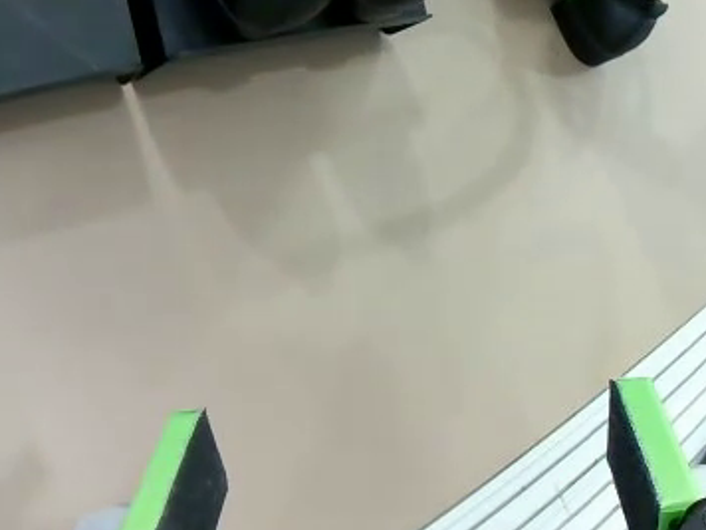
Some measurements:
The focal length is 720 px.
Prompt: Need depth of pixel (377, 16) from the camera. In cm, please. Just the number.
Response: 46.9

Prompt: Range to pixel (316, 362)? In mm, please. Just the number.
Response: 471

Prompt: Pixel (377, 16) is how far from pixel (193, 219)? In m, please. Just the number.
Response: 0.183

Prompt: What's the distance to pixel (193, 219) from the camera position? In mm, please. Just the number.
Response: 457

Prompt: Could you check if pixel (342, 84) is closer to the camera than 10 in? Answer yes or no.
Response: No

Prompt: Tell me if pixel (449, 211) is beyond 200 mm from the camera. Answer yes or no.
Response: Yes

